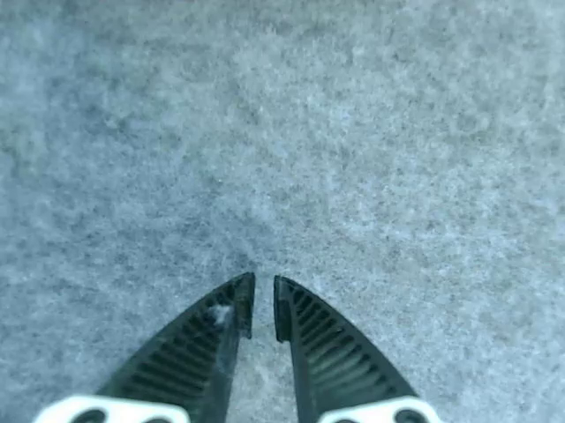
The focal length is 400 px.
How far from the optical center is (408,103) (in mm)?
146

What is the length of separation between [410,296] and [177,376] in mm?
85

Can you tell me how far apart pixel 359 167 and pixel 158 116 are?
0.236 feet

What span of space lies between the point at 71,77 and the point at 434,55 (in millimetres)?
129

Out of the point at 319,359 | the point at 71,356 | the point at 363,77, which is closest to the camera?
the point at 319,359

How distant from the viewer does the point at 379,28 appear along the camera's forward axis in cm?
14.8

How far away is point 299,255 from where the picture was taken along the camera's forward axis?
13.6cm

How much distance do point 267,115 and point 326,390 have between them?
93mm

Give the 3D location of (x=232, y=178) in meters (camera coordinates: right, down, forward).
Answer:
(-0.021, -0.011, 0.136)

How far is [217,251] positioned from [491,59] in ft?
0.41

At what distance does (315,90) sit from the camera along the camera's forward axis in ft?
0.47

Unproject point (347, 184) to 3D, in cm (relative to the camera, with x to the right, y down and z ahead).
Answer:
(1.9, -1.0, 14.0)

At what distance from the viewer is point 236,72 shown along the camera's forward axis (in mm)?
141

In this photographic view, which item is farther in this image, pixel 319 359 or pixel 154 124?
pixel 154 124

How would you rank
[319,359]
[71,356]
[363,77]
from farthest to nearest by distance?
1. [363,77]
2. [71,356]
3. [319,359]

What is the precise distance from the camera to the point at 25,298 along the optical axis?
0.12m

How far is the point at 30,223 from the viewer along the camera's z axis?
128mm

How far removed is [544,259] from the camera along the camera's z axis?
0.14 meters

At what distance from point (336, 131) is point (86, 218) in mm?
89

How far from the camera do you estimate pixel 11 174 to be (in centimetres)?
13.0

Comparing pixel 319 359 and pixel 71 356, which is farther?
pixel 71 356

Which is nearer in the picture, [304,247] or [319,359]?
[319,359]

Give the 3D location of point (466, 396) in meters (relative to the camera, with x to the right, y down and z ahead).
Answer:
(0.059, 0.063, 0.136)
